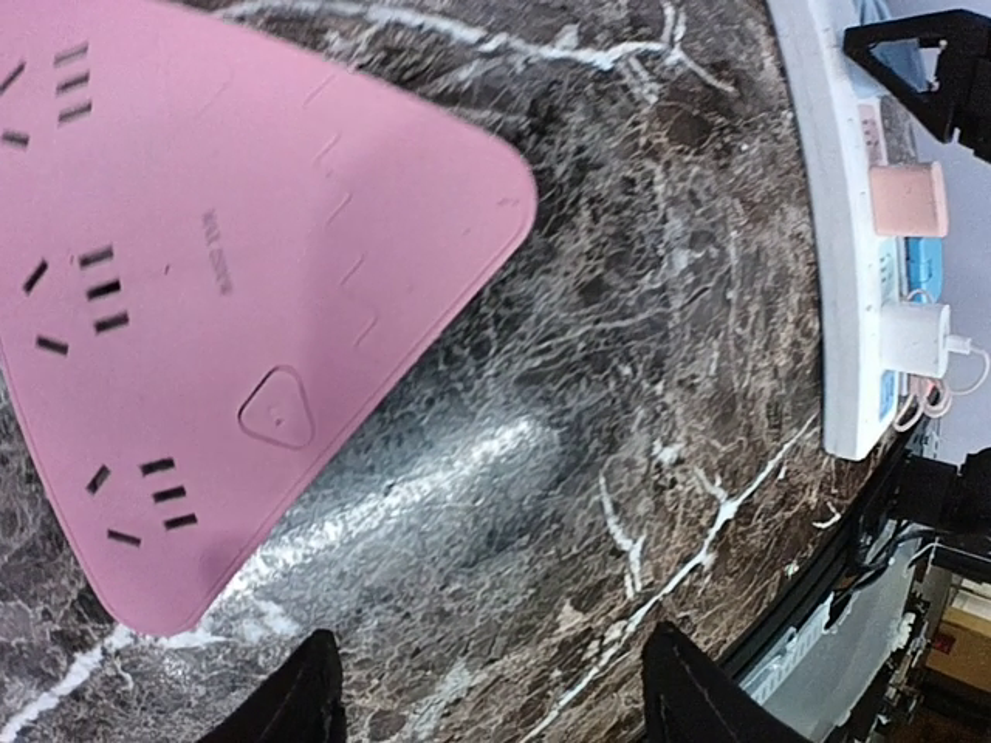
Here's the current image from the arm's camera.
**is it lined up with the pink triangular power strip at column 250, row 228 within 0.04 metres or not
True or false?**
false

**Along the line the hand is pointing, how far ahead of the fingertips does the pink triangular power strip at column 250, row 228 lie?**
Close to 0.027 metres.

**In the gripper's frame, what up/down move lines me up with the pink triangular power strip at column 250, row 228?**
It's 0.075 metres up in the gripper's frame.

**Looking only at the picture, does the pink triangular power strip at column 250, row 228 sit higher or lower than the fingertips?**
The pink triangular power strip at column 250, row 228 is higher in the picture.

